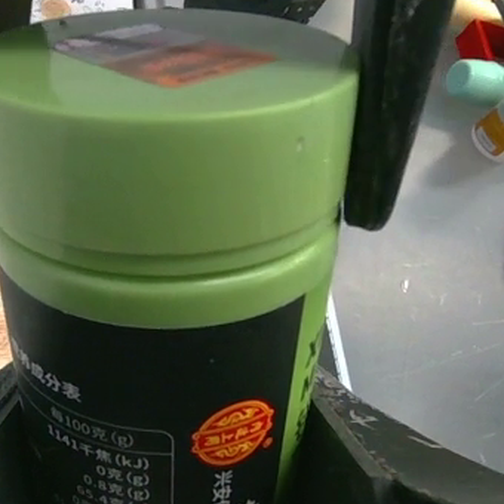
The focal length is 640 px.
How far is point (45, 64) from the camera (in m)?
0.075
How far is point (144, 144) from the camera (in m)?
0.063
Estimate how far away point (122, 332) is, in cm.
7.6
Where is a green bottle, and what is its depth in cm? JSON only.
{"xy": [160, 117], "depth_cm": 6.2}
